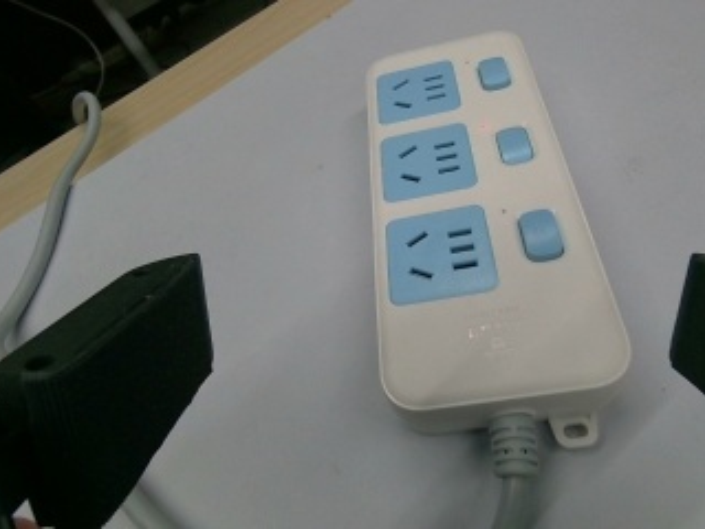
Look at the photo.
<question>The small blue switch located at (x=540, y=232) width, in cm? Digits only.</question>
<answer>1.1</answer>
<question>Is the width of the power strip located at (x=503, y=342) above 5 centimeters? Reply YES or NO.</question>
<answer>YES</answer>
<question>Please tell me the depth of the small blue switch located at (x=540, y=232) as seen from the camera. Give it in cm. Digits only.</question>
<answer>15.1</answer>
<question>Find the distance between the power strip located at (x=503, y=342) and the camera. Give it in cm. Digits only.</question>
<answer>13.7</answer>
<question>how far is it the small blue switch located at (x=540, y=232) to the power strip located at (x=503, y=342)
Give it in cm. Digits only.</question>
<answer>3.8</answer>
